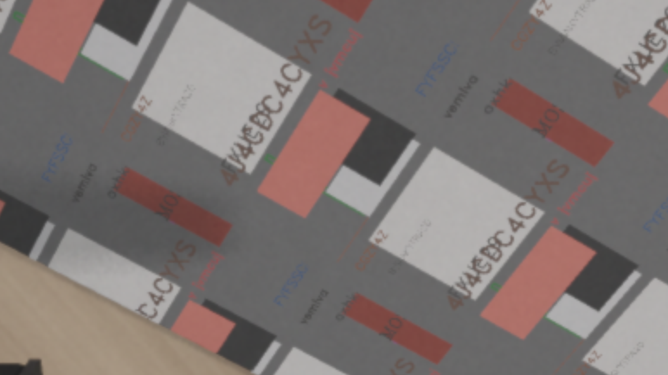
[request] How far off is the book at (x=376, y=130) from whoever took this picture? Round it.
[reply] 0.15 m.
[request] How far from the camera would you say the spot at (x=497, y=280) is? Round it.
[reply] 0.16 m.
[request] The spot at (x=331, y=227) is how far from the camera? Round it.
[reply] 0.16 m.
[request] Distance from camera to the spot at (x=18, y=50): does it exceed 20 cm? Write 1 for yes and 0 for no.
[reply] 0
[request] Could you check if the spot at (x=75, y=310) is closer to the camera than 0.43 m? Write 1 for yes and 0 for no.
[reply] 1
